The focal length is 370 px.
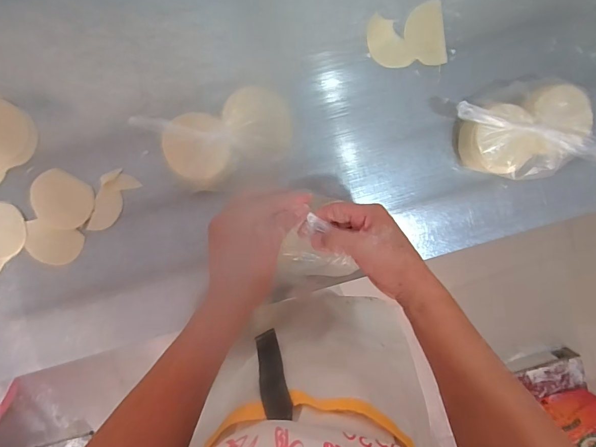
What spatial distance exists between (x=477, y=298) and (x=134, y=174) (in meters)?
1.563

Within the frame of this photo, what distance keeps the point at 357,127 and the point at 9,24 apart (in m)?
0.486

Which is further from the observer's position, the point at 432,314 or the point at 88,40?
the point at 88,40

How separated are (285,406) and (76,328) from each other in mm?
367

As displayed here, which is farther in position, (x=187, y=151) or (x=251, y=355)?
(x=251, y=355)

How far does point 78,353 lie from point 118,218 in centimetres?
21.5

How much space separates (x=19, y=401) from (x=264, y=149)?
160.7 cm

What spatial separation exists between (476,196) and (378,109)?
0.205 meters

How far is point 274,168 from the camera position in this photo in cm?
50.9

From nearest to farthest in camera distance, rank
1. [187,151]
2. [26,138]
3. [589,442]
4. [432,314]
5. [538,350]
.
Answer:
[432,314] → [187,151] → [26,138] → [589,442] → [538,350]

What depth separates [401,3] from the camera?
519mm

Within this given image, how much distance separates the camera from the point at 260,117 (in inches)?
19.43

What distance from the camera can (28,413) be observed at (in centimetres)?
148.6

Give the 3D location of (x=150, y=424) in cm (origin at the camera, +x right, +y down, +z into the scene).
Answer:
(-12.5, 17.1, 31.5)

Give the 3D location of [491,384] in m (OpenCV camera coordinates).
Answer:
(0.176, 0.147, 0.319)

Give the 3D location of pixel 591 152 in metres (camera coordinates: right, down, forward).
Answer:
(0.395, -0.095, 0.472)

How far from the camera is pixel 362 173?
1.790ft

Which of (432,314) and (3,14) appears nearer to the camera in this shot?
(432,314)

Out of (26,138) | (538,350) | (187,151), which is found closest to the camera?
(187,151)

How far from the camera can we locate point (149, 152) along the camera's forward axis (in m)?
0.538

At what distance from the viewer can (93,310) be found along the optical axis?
1.831 ft

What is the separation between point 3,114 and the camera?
535mm

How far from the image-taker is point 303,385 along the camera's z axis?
409mm
